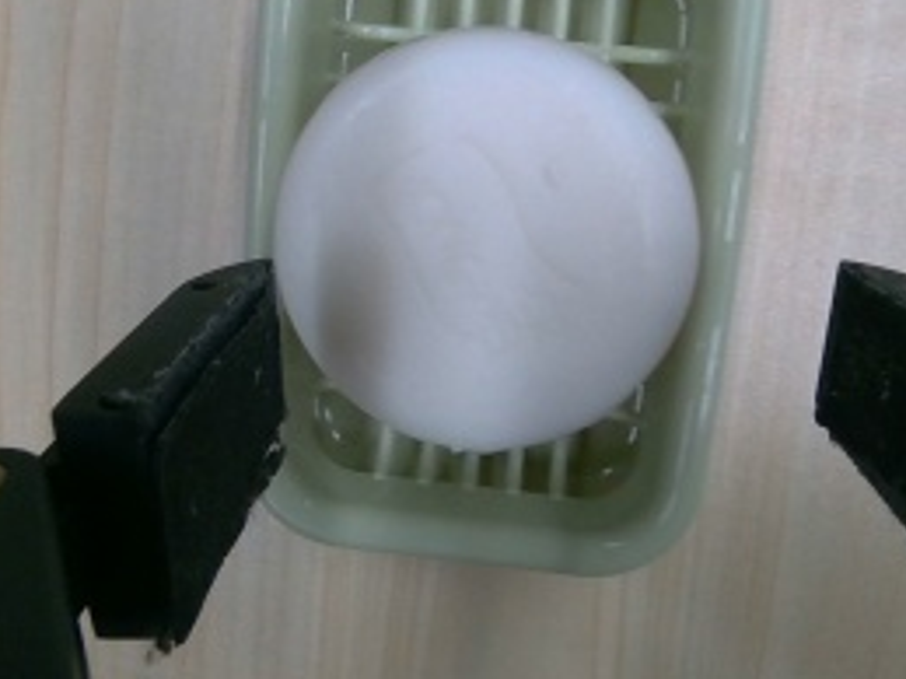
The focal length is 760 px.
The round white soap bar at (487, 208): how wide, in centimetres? ~6.2 cm
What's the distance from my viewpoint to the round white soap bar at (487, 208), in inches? ~4.3 in
